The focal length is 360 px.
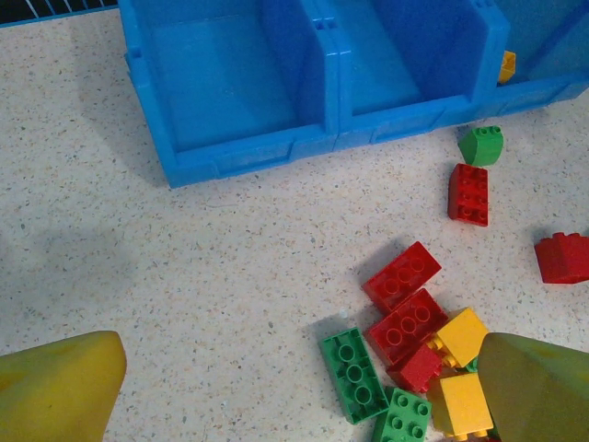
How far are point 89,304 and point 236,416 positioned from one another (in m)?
0.15

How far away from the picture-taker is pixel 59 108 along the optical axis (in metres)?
0.36

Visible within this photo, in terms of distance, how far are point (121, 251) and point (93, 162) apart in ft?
0.32

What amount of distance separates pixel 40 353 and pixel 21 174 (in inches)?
12.96

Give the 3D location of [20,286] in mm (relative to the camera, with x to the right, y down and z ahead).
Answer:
(-226, 55, 293)

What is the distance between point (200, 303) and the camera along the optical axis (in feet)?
0.99

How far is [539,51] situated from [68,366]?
54.1 centimetres

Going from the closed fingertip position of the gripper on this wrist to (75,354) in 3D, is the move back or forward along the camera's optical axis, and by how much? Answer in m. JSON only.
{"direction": "back", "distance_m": 0.017}

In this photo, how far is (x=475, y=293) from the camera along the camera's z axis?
0.33 metres

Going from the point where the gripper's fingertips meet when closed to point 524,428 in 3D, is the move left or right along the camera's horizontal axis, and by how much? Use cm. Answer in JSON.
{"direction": "right", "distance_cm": 4.8}

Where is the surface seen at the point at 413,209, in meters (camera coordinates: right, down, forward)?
(0.120, -0.011, 0.359)

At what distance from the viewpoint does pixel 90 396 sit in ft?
0.26

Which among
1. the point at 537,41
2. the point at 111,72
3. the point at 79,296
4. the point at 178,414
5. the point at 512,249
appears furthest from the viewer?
the point at 537,41

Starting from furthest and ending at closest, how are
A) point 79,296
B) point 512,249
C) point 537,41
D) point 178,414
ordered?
point 537,41 > point 512,249 > point 79,296 > point 178,414

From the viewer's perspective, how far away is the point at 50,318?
0.29 m

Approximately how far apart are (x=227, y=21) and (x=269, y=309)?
33.9 cm

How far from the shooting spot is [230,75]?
39.4 cm

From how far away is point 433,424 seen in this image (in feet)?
0.93

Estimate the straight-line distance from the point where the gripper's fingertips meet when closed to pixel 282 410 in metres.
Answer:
0.22

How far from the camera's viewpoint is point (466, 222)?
34.3cm

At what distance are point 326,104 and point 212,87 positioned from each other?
152 millimetres

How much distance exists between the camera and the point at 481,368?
92 millimetres

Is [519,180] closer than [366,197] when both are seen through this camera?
No

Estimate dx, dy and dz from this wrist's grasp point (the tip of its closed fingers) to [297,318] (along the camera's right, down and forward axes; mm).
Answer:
(2, 49, 214)

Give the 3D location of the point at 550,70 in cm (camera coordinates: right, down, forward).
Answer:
(30.2, -17.6, 41.7)

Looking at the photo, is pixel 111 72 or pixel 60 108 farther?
pixel 111 72

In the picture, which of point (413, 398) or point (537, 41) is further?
point (537, 41)
